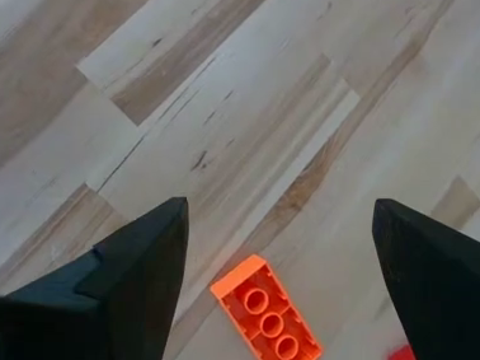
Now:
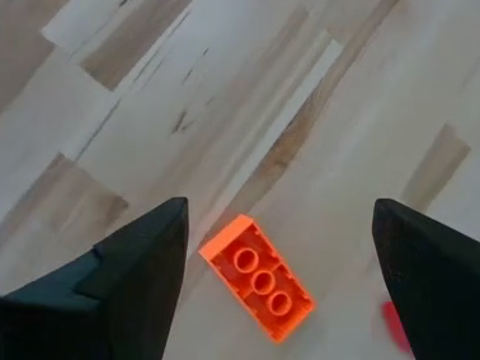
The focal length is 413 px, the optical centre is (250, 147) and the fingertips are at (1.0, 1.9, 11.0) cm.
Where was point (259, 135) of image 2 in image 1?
[275, 177]
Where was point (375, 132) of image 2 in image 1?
[388, 181]
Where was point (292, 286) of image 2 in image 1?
[301, 331]
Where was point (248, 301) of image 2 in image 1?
[255, 343]
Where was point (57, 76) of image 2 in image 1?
[88, 109]
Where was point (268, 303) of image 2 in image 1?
[275, 346]
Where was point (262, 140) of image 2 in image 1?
[278, 182]
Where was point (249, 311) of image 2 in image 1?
[255, 353]
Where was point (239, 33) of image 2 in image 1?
[262, 78]
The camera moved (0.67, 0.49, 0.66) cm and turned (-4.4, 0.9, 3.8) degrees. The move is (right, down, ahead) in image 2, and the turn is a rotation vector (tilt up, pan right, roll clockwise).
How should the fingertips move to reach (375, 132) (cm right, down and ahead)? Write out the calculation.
Match in image 1: (388, 181)
Lens distortion: small
Without the rotation = (388, 181) rotated by (4.4, -0.9, -3.8) degrees = (381, 140)
Parallax in y = 140 - 132 = 8 px, too small to triangulate
Depth by eye ≈ 27.0 cm
Right of the camera = (x - centre x) * depth / focal length = (375 - 250) * 27.0 / 413 = 8.2 cm
Down from the camera = (y - centre y) * depth / focal length = (132 - 147) * 27.0 / 413 = -1.0 cm
Offset = (right, down, depth) - fingertips = (8.2, -1.0, 27.0) - (1.0, 1.9, 11.0) = (7.2, -2.9, 16.0) cm
Between the fingers? no
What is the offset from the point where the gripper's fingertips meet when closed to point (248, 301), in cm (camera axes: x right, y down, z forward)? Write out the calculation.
Match in image 1: (255, 343)
Lens distortion: small
Without the rotation = (255, 343) rotated by (4.4, -0.9, -3.8) degrees = (260, 305)
Parallax in x = 260 - 248 = 12 px
Pixels from centre = 260 - 250 = 10 px
Depth = (focal length * move right - pixels from centre * move ahead) / parallax = (413 * 0.67 - 10 * 0.66) / 12 = (276.71 - 6.6) / 12 = 270.11 / 12 = 22.5 cm
Right of the camera = (x - centre x) * depth / focal length = (248 - 250) * 22.5 / 413 = -0.1 cm
Down from the camera = (y - centre y) * depth / focal length = (301 - 147) * 22.5 / 413 = 8.4 cm
Offset = (right, down, depth) - fingertips = (-0.1, 8.4, 22.5) - (1.0, 1.9, 11.0) = (-1.1, 6.5, 11.5) cm
Between the fingers? no
